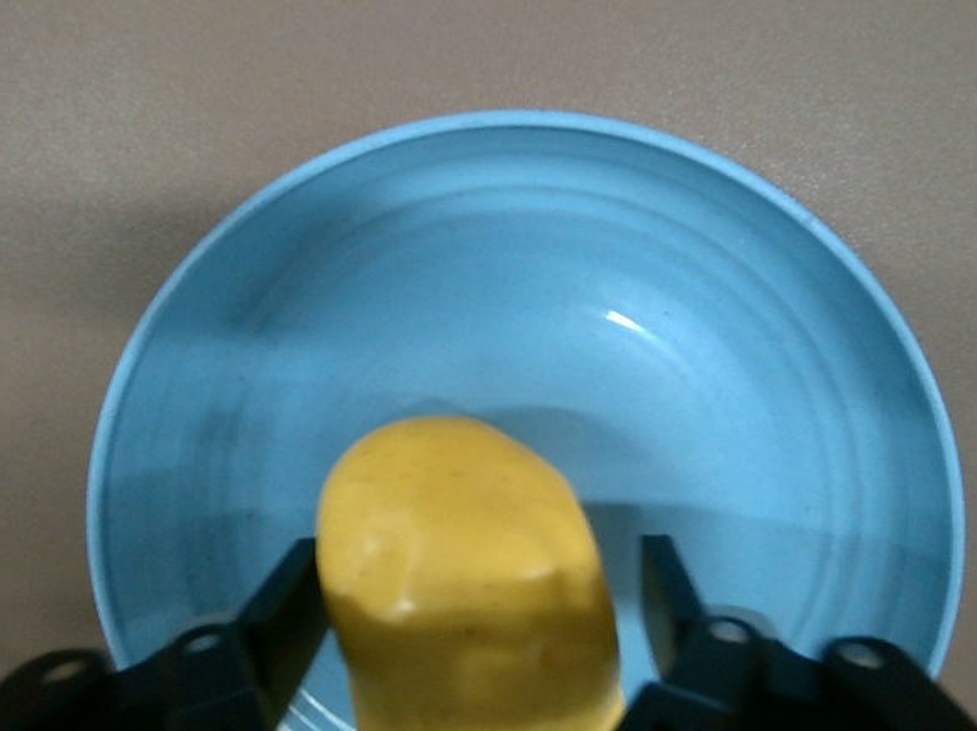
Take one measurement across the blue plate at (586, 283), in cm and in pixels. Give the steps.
Physical size ≈ 18.9 cm
Edges: (116, 375), (946, 422)
Apparent size = √((946 − 116)² + (422 − 375)²) = 831 px
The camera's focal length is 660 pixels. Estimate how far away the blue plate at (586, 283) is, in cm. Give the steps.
Distance = focal length × physical size ÷ apparent size = 660 × 18.9 ÷ 831 = 15.0 cm
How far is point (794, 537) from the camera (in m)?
0.160
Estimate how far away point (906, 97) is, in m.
0.153
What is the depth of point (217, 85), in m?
0.156
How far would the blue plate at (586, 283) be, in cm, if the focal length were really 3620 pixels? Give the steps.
Distance = focal length × physical size ÷ apparent size = 3620 × 18.9 ÷ 831 = 82.3 cm
